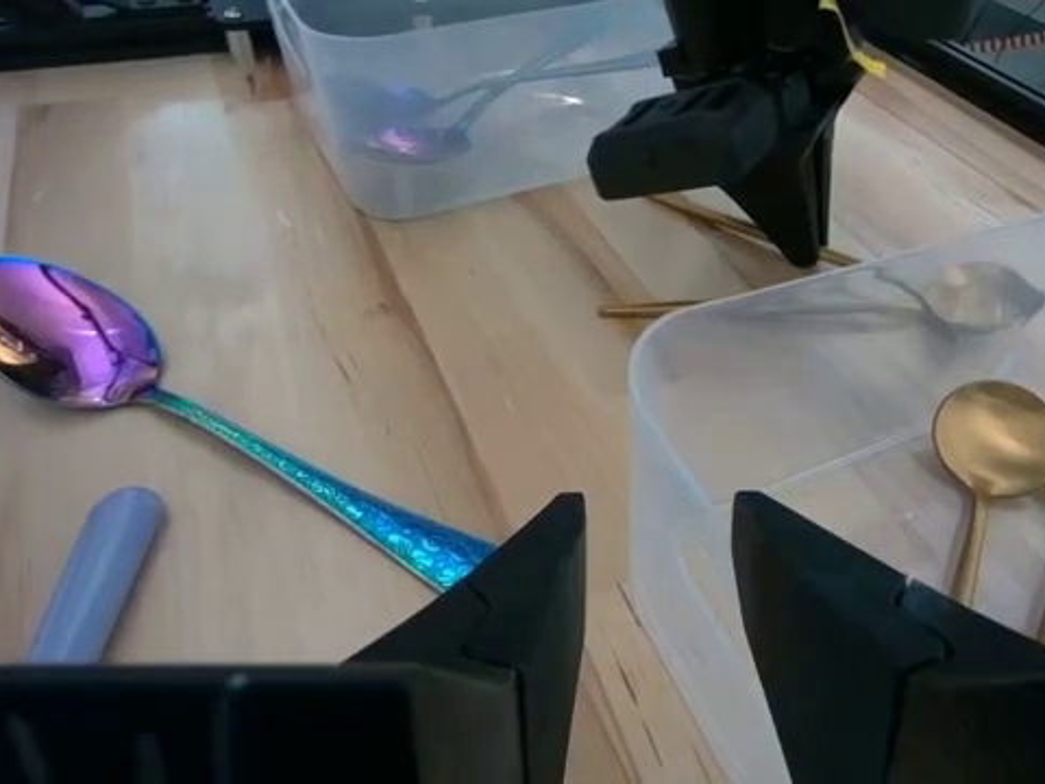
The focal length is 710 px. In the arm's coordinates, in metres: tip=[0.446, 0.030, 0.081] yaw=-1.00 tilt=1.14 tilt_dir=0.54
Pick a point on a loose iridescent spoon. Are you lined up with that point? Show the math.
Loose iridescent spoon: pixel (51, 338)
Spot straight below the gripper: (623, 732)
Gap right in the image: about -0.178 m
Gap up in the image: about 0.102 m
Image right, in the arm's axes = (cos(yaw), sin(yaw)) = (cos(-1.00), sin(-1.00)) = (0.540, -0.841)
Image up, in the arm's axes = (-sin(yaw), cos(yaw)) = (0.841, 0.540)
Move = gap right * image right + gap up * image up = -0.178 * (0.540, -0.841) + 0.102 * (0.841, 0.540) = (-0.010, 0.205) m
Goal = tip + move = (0.446, 0.030) + (-0.010, 0.205) = (0.436, 0.235) m
Length of the move = sqrt((-0.010)^2 + 0.205^2) = 0.205 m
Lined up (within 0.02 m)? 0.205 >= 0.02, so no
